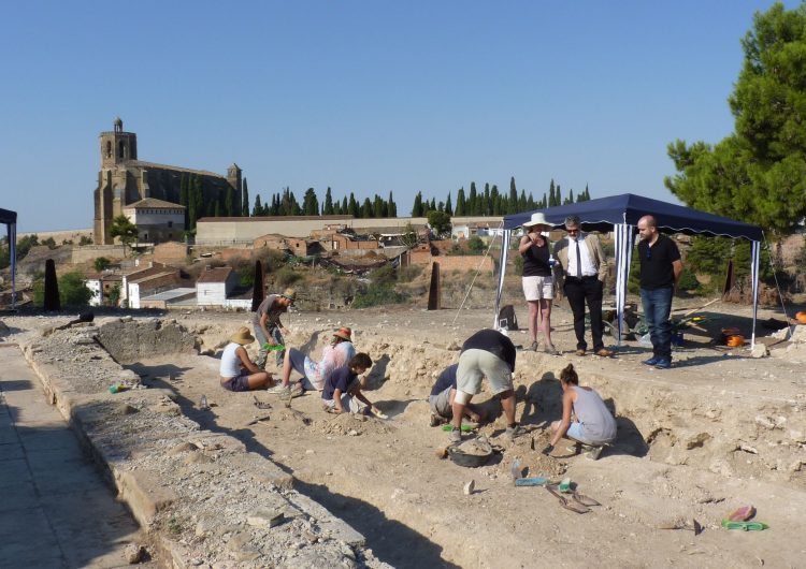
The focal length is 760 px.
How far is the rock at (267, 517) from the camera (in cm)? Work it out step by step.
Opposite edges: (246, 518), (284, 518)
True span ≈ 21.6 cm
Span in pixels = 284 − 246 = 38 px
Depth = focal length × true span / span in pixels = 760 × 21.6 / 38 = 432.0 cm
